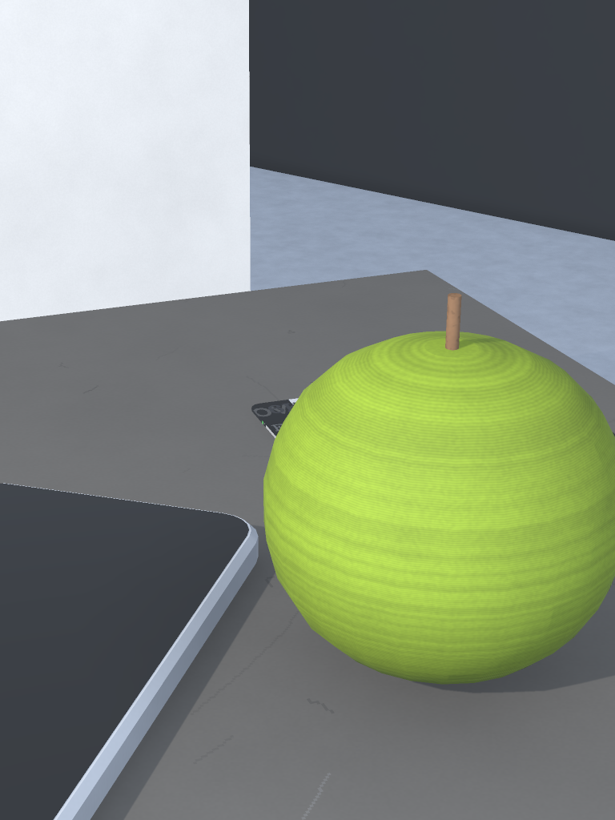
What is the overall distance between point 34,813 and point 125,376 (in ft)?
0.690

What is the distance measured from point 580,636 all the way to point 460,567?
6.2 centimetres

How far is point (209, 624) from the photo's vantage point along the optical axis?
297mm

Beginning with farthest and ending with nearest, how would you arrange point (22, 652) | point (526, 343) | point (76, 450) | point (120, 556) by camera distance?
point (526, 343)
point (76, 450)
point (120, 556)
point (22, 652)

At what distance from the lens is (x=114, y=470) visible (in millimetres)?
372

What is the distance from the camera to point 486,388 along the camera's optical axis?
0.852ft

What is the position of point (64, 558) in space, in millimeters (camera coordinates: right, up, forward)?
(-51, -31, 313)

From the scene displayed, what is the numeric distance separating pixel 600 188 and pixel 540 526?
3.610 metres

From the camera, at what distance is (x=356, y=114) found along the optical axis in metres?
4.157

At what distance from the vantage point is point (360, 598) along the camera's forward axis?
25.8 cm

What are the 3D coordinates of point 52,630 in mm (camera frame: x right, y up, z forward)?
(-49, -43, 286)

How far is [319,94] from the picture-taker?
422.0 centimetres

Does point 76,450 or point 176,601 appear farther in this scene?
point 76,450

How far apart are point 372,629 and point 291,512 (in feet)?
0.083

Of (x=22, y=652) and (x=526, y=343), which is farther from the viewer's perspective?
(x=526, y=343)

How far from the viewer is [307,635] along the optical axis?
301mm

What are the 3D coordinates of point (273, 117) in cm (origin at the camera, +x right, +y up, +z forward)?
(-10.0, 86.1, 435.2)

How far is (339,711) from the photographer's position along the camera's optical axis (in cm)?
27.6

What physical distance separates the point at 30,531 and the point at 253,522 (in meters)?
0.053

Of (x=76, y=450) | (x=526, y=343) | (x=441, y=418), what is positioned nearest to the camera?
(x=441, y=418)

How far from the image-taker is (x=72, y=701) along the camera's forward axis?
10.38 inches

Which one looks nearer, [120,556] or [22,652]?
[22,652]

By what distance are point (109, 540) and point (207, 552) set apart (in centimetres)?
2.2
